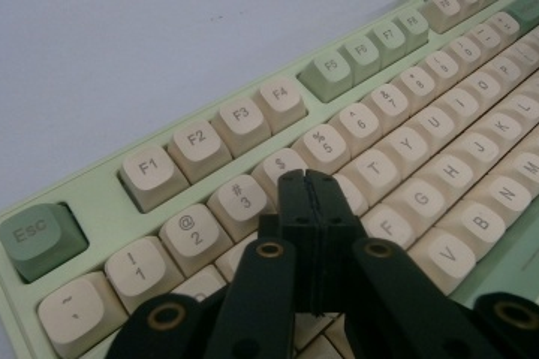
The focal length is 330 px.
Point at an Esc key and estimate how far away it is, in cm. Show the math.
Position in the image: (41, 238)
Edges: (26, 210), (58, 266)
Size in pixels = sqrt((58 - 26)^2 + (266 - 210)^2) = 64 px
True size: about 1.9 cm
Depth = focal length * true size / size in pixels = 330 * 1.9 / 64 = 9.8 cm
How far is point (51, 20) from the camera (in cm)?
20.5
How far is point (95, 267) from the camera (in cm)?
9.9
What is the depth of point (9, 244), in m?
0.092
